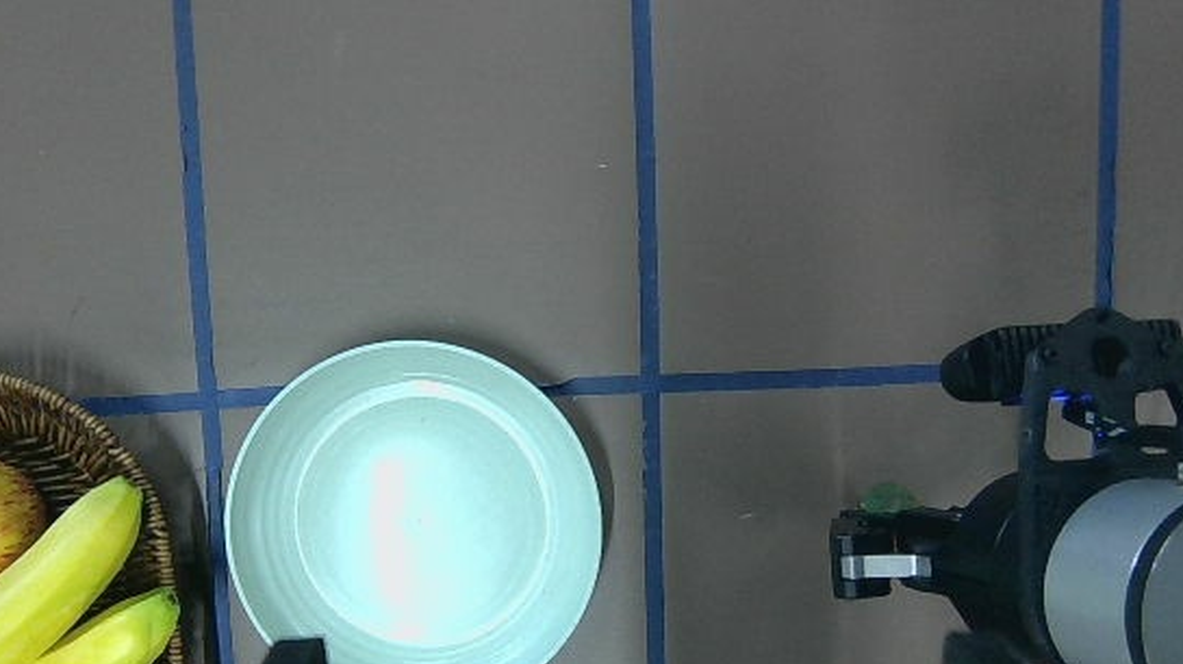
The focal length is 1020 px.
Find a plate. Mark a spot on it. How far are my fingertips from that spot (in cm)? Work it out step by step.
Where the fingertips would meet: pixel (633, 656), depth ≈ 15.9 cm
Plate: pixel (415, 502), depth ≈ 54.5 cm
Ahead = object depth - fingertip depth = 54.5 - 15.9 = 38.6 cm
Right of the fingertips ≈ -8.9 cm
Down from the fingertips ≈ 1.1 cm
Distance = √(ahead² + right² + down²) = √(38.6² + (-8.9)² + 1.1²) = 39.6 cm
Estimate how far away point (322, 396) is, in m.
0.531
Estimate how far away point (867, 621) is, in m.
0.553
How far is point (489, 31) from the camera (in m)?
0.525
